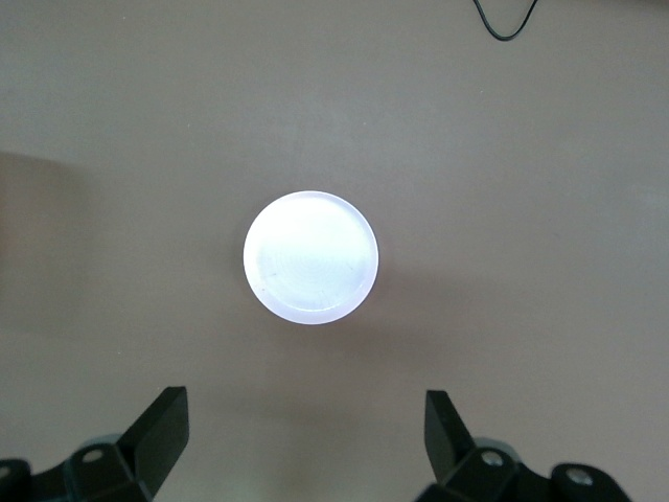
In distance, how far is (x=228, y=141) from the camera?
55.6 cm

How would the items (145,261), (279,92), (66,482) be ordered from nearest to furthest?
(66,482) < (279,92) < (145,261)

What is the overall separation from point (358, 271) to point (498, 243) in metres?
0.20

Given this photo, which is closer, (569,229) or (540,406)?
(569,229)

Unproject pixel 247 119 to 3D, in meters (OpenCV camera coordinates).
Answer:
(-0.123, -0.182, 0.552)

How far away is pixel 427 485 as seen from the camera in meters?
0.62

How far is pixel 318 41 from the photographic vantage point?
535 mm

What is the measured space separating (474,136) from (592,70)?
175 mm

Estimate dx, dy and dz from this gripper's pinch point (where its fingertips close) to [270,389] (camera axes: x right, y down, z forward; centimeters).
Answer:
(-8.9, 14.5, 44.1)

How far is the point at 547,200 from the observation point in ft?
1.82

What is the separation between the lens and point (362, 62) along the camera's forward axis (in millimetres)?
537

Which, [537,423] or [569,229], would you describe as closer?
[569,229]

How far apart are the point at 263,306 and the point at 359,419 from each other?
0.733 feet

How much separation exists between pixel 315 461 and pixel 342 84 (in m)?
0.56

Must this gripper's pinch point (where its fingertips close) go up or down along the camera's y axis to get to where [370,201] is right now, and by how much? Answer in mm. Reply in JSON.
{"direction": "up", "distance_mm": 131}

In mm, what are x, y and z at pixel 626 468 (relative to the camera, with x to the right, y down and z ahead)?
(439, 326, 608)

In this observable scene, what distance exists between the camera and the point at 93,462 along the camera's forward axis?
0.337 ft

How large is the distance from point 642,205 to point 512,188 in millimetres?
181

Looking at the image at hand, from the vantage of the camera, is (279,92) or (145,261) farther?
(145,261)

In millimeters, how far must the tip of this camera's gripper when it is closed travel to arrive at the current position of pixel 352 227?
411

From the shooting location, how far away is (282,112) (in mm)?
549

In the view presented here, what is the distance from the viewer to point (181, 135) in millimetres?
556

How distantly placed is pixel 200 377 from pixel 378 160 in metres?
0.41

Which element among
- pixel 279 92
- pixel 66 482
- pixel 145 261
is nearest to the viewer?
pixel 66 482

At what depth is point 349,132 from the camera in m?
0.55

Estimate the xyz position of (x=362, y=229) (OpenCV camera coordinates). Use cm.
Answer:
(3.5, -3.2, 55.8)

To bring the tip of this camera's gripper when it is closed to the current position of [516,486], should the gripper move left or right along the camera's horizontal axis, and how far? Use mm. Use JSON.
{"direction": "right", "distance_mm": 55}
